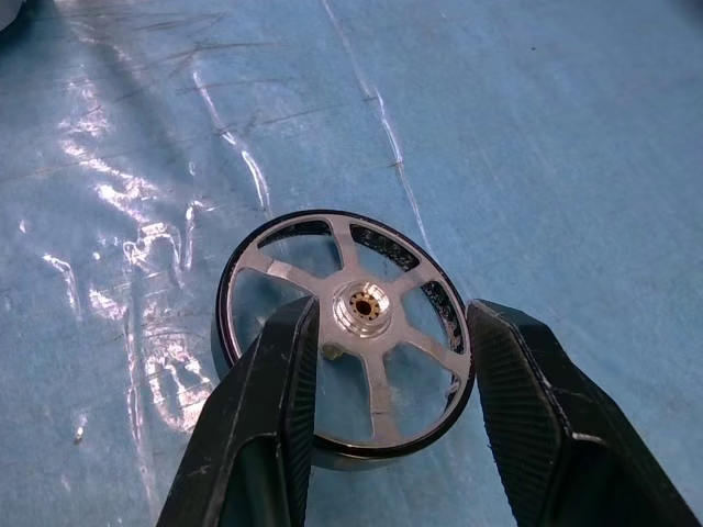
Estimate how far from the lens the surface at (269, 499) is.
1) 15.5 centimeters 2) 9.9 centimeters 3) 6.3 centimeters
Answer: 3)
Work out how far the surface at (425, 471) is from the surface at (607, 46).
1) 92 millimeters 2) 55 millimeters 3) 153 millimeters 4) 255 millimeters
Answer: 4)
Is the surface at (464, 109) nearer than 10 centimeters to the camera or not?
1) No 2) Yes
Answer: 1)
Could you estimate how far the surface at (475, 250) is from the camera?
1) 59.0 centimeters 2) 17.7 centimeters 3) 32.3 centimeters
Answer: 2)
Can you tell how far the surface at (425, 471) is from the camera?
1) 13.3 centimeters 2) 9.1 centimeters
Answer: 1)
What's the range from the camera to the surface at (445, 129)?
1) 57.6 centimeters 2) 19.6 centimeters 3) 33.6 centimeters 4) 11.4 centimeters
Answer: 2)
